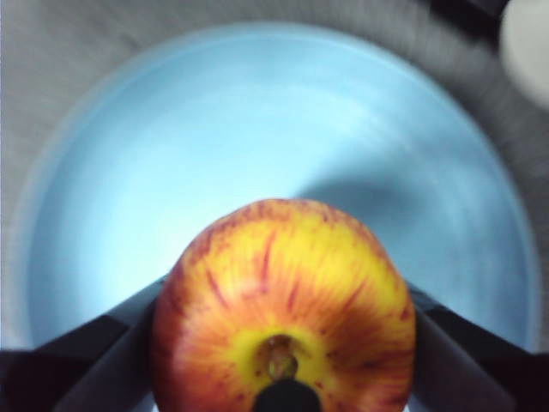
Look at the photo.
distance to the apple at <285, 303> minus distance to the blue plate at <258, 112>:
-3.5 inches.
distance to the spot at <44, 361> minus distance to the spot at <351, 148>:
-3.9 inches.
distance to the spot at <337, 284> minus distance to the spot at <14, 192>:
-4.6 inches.
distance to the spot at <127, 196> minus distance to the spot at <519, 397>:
4.4 inches.
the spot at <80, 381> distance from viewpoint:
3.0 inches.
